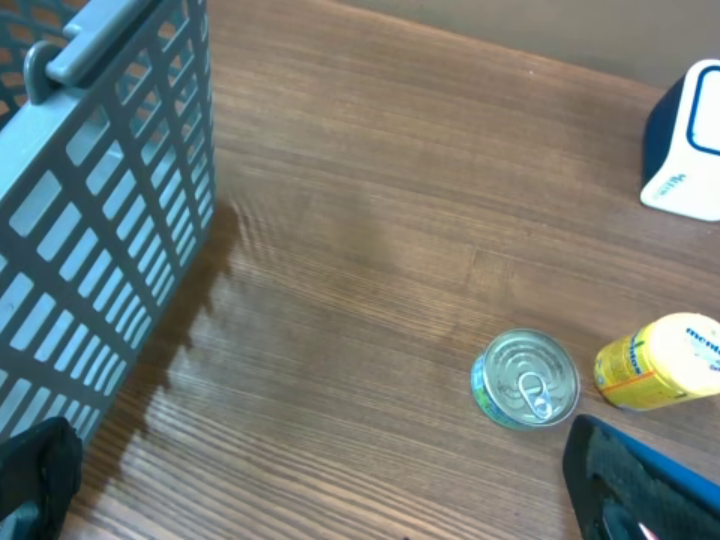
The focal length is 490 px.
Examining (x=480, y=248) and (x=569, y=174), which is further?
(x=569, y=174)

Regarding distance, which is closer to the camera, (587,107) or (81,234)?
(81,234)

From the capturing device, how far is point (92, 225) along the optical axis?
0.716 feet

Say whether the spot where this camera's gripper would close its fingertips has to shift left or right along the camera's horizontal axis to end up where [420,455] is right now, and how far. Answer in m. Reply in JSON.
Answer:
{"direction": "right", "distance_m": 0.055}

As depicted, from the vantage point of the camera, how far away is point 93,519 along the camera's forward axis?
335mm

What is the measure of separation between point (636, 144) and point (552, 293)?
0.216 metres

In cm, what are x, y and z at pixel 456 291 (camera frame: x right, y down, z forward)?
(8.6, 2.0, 44.5)

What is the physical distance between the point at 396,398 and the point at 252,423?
0.383 ft

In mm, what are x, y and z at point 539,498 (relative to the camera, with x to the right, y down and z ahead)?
(135, 173, 377)

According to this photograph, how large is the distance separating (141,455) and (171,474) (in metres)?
0.028

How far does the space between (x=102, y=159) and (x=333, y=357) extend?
0.824ft

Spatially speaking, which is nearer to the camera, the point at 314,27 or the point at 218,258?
the point at 218,258

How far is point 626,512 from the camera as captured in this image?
82mm

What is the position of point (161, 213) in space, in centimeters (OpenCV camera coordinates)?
(-12.2, -3.4, 28.9)

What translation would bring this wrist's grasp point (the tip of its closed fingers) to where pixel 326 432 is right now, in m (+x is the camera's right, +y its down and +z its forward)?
(-0.019, 0.094, 0.285)

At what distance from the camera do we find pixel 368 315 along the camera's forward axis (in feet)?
1.396

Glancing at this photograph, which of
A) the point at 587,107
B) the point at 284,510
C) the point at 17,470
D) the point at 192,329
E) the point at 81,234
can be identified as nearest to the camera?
the point at 17,470

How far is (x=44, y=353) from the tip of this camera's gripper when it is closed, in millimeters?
189

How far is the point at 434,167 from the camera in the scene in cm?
50.1

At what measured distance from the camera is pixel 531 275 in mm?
460

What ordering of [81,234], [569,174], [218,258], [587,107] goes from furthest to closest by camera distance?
[587,107], [569,174], [218,258], [81,234]

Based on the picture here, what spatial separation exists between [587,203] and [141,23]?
45.0cm

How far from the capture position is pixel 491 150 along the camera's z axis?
51.8 centimetres

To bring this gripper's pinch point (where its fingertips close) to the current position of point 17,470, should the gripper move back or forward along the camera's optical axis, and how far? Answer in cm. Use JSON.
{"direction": "back", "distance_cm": 2.2}

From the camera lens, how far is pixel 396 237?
0.462 m

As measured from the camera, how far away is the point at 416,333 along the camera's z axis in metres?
0.424

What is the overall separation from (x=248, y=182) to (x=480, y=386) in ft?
0.927
